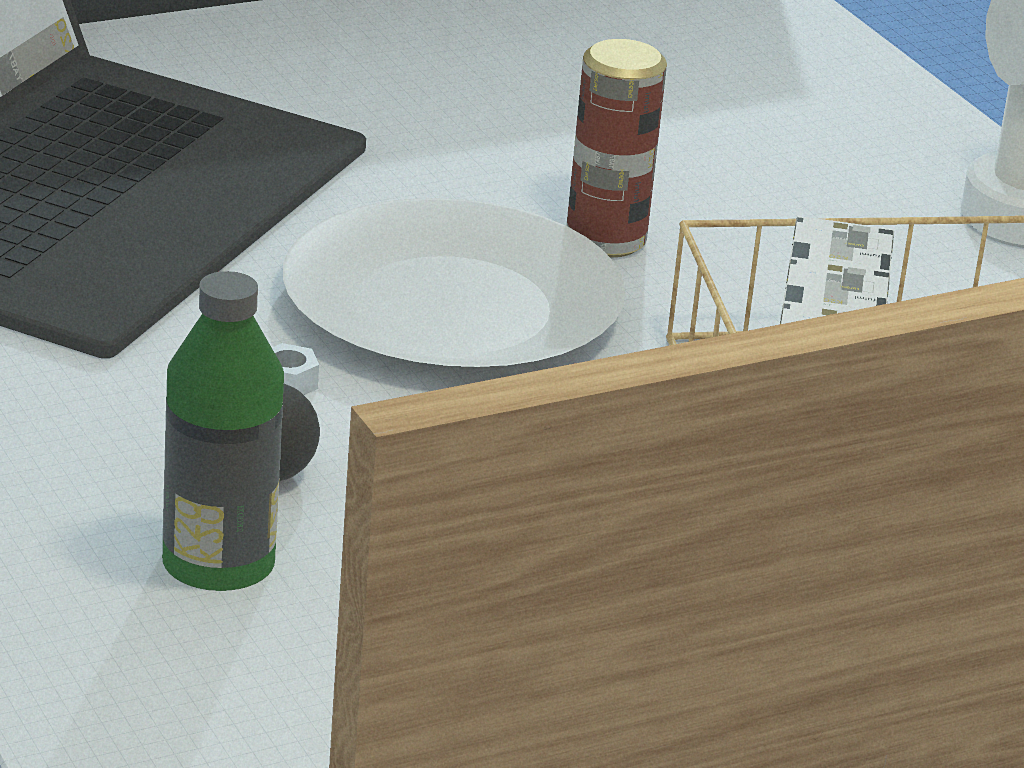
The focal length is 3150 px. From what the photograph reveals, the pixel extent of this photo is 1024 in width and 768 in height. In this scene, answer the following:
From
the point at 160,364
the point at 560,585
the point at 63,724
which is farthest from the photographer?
the point at 160,364

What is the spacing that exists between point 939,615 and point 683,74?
45.04 inches

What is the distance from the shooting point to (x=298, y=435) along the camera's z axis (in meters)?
1.747

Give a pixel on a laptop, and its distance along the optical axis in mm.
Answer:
(131,182), 2046 mm

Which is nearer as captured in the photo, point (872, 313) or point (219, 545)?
point (872, 313)

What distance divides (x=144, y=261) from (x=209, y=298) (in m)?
0.357

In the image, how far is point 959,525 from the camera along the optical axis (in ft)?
3.816

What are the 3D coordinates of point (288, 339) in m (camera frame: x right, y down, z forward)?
(-0.136, -0.027, 1.915)

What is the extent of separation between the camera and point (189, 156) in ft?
6.843

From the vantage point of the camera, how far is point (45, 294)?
6.282 ft

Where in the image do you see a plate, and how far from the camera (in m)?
(453,282), 1.984 m

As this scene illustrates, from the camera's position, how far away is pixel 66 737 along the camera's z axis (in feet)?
5.133

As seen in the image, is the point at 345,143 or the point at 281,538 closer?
the point at 281,538

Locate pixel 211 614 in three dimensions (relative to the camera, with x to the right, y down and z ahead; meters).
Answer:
(-0.159, 0.122, 1.664)

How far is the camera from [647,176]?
79.25 inches

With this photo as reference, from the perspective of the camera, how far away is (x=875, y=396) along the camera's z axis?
1110 millimetres

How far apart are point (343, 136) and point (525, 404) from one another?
3.638 ft

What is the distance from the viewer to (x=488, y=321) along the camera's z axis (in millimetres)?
1945

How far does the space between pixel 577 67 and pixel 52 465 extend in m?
0.651
